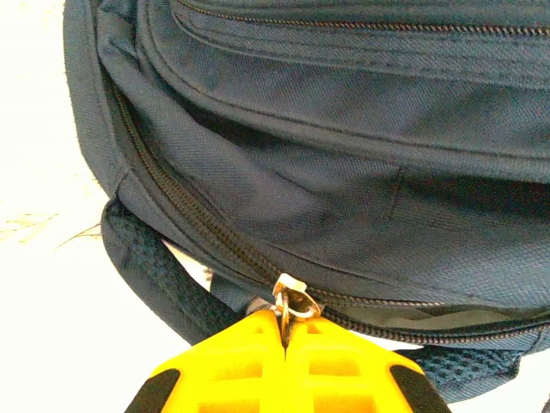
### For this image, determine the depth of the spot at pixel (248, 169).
It's roughly 4.5 inches from the lens.

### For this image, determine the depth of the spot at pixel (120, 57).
It's roughly 4.6 inches from the lens.

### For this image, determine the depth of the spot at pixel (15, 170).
It's roughly 7.1 inches from the lens.

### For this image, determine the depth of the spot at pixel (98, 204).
It's roughly 7.2 inches from the lens.

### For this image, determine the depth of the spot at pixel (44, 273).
It's roughly 6.9 inches from the lens.

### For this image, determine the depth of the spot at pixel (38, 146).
It's roughly 7.2 inches from the lens.

